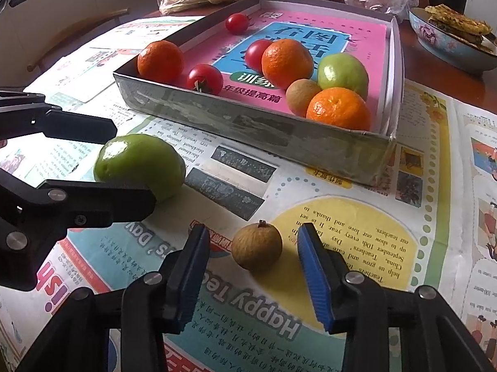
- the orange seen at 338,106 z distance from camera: 12.9 cm
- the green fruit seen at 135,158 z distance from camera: 11.8 cm
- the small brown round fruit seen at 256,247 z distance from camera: 10.5 cm
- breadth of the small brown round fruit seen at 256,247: 2.2 cm
